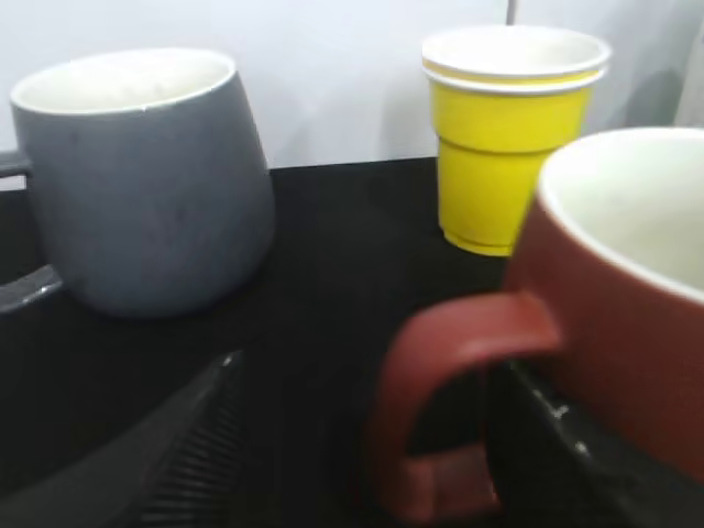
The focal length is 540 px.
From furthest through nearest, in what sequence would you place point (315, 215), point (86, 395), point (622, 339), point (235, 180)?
point (315, 215), point (235, 180), point (86, 395), point (622, 339)

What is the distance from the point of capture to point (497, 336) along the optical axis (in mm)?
103

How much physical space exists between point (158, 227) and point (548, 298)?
128mm

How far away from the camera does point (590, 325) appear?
0.09 metres

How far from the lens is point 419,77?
0.948 ft

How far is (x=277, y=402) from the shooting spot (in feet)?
0.54

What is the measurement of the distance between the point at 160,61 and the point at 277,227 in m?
0.09

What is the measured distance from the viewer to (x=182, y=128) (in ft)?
0.57

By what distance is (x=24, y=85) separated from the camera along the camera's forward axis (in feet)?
0.64

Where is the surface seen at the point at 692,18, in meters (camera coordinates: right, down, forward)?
(0.180, -0.121, 0.289)

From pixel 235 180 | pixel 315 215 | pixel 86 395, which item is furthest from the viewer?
pixel 315 215

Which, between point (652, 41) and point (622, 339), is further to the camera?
point (652, 41)

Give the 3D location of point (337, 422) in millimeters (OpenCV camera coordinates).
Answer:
(-4, 51, 156)

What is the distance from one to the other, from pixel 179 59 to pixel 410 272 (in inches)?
5.00

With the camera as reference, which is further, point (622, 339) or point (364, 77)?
point (364, 77)

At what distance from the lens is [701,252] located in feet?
0.43

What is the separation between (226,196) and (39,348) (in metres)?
0.08

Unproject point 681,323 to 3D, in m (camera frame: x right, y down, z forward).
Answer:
(0.048, 0.011, 0.080)

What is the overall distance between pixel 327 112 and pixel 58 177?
0.15 metres

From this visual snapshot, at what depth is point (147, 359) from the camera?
18.1 cm

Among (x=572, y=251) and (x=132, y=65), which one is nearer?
(x=572, y=251)

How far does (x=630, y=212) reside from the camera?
0.440 feet

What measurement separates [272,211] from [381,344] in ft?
0.26
